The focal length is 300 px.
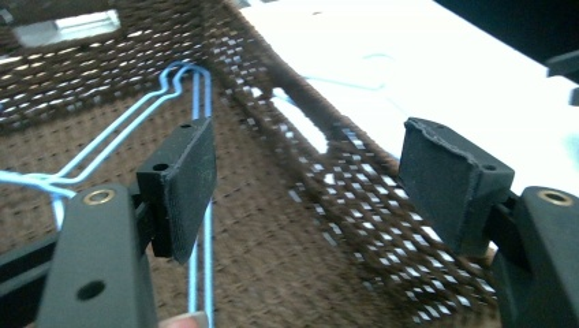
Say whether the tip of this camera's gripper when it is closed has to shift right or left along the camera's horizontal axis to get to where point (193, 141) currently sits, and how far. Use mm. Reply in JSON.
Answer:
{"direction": "left", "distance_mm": 35}

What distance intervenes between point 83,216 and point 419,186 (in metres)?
0.100

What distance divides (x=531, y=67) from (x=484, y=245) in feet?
2.020

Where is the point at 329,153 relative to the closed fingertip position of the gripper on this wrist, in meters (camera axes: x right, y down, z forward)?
(0.027, -0.004, 0.124)

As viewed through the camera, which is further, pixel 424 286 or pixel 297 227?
pixel 297 227

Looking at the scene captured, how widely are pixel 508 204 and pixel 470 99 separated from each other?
432 millimetres

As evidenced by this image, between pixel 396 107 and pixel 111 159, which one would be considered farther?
pixel 396 107

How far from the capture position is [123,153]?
0.290 m

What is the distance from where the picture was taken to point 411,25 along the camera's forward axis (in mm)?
553

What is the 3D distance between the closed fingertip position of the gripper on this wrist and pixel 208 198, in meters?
0.038

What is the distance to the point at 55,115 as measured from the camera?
30.3 centimetres

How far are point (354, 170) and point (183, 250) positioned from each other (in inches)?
6.05

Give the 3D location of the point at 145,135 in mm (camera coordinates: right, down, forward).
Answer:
(-150, -29, 306)

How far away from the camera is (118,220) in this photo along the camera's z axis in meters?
0.065

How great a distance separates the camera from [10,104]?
281 mm

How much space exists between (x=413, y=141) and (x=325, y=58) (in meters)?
0.371

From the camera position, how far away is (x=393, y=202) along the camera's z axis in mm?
198

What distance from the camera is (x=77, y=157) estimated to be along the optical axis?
0.277m

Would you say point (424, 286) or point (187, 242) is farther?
point (424, 286)

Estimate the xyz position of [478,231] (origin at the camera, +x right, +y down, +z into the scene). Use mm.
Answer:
(53, 19, 83)

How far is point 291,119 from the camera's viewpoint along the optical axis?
0.885 feet

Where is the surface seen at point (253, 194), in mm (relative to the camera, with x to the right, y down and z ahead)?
(-35, 29, 284)

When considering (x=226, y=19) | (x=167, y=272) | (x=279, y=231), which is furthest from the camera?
(x=226, y=19)

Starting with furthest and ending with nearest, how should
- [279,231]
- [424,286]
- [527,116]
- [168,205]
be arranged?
[527,116]
[279,231]
[424,286]
[168,205]

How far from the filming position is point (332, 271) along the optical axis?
25.1cm

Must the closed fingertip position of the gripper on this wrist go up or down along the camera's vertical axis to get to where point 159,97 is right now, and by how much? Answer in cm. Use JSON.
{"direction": "up", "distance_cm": 7.2}

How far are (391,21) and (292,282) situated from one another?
51.2 cm
